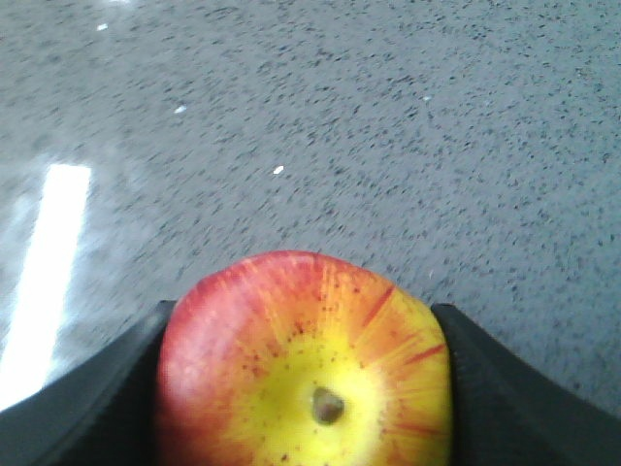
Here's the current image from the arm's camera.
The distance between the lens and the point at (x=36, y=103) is 26 centimetres.
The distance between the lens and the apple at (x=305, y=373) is 9 centimetres.
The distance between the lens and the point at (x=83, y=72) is 26 centimetres.
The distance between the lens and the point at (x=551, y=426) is 7 centimetres.
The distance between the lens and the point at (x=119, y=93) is 26 centimetres.
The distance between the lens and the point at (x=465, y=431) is 9 centimetres.
